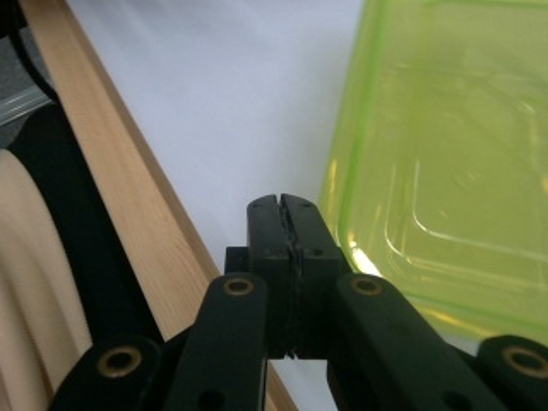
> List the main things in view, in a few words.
Black gripper, yellow-green plastic container, white surface, wooden edge
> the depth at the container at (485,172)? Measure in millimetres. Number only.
172
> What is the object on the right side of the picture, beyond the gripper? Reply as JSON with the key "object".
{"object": "translucent yellow-green plastic container"}
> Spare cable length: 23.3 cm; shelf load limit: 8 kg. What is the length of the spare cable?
The spare cable is 23.3 cm long.
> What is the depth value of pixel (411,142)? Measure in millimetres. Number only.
180
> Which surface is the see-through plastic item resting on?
It is resting on the white surface.
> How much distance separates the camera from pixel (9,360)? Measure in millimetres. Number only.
195
